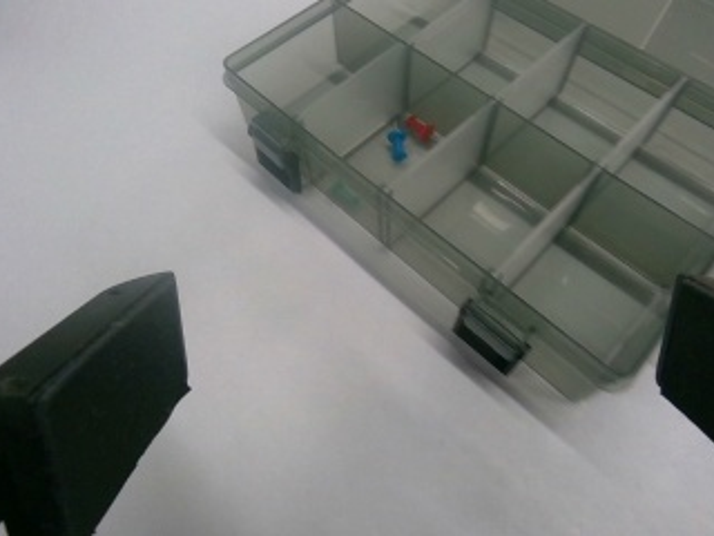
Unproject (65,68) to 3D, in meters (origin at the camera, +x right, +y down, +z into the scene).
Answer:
(-0.158, -0.109, 0.267)

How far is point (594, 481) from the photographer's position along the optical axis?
0.531 feet

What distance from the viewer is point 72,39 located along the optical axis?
0.278m

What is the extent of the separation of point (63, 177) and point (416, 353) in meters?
0.185

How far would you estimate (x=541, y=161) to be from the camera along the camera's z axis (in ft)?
0.632

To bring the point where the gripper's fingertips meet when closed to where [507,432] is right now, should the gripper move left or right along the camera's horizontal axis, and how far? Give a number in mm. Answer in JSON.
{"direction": "right", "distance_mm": 41}

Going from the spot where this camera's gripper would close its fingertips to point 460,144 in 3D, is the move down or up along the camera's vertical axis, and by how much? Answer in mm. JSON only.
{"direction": "up", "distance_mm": 57}

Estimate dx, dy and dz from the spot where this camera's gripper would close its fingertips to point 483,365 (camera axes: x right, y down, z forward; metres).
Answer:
(0.035, 0.028, 0.070)

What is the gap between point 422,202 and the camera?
201 mm

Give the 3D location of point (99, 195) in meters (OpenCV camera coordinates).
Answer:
(-0.119, -0.034, 0.227)

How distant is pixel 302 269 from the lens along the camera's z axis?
20.5 centimetres

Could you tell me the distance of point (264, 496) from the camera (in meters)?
0.165

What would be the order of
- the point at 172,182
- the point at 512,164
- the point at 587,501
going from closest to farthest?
the point at 587,501, the point at 512,164, the point at 172,182

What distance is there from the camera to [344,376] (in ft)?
0.601

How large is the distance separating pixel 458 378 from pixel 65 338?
141 millimetres

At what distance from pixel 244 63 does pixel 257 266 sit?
88 mm

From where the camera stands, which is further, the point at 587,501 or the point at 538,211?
the point at 538,211

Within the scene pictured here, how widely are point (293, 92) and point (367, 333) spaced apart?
132mm

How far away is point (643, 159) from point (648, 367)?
0.335 ft

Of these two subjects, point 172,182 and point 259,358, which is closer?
point 259,358

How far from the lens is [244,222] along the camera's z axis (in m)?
0.217

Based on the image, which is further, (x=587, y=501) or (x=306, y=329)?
(x=306, y=329)

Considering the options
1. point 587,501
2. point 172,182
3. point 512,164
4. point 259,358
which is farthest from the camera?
point 172,182

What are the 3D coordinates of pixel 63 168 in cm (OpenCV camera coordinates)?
(-14.0, -4.8, 23.5)

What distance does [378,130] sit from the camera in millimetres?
234

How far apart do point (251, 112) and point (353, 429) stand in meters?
0.137

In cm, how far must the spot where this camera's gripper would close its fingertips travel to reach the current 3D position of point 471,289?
5.7
